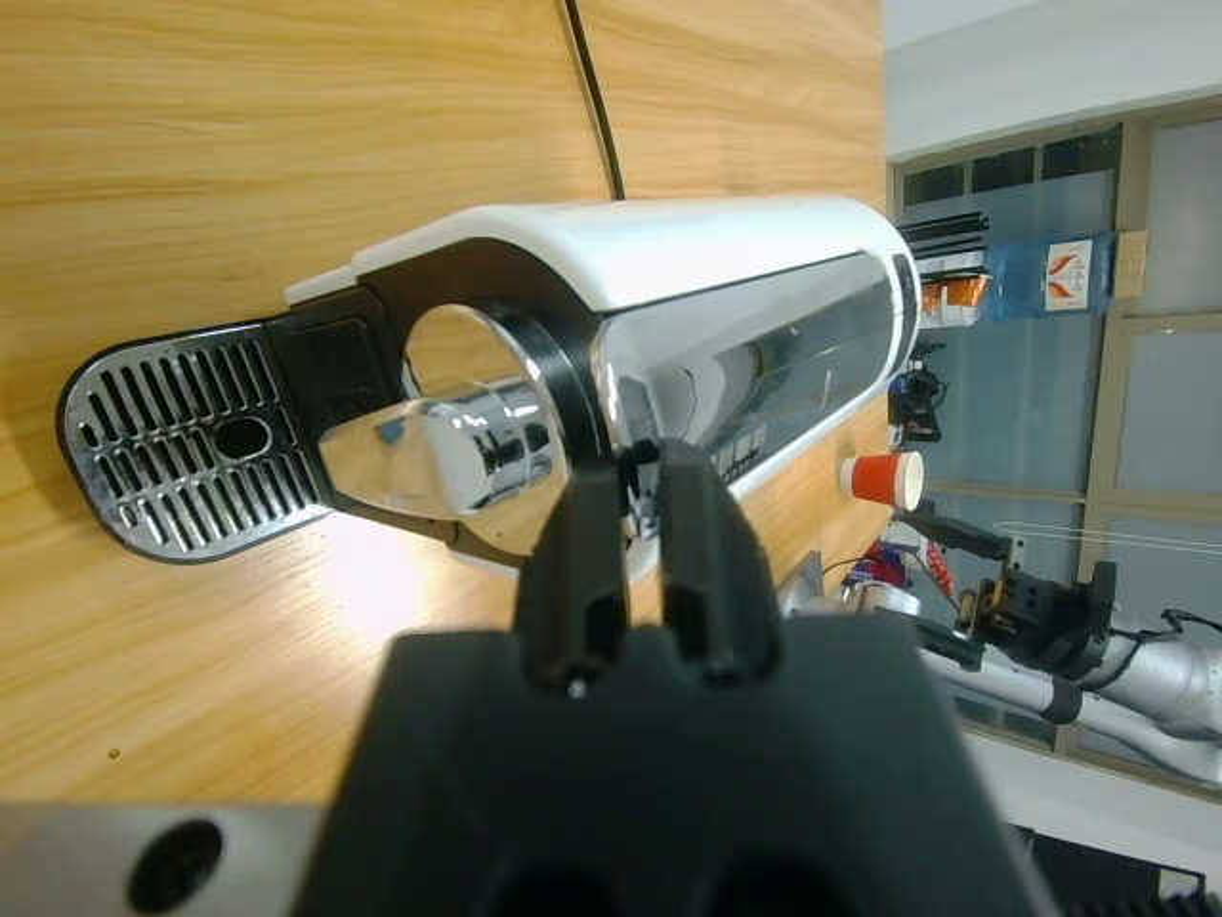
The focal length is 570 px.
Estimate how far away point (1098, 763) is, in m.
2.64
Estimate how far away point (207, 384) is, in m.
0.21
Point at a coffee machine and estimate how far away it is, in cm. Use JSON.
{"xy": [499, 348], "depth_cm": 12.4}
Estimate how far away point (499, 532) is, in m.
0.16
